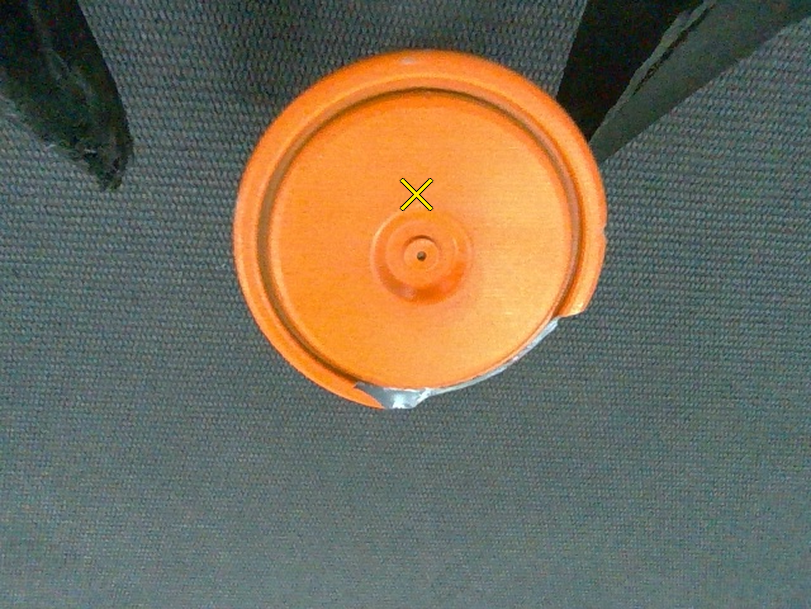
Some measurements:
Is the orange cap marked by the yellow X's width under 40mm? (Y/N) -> N
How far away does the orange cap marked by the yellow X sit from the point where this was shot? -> 68mm
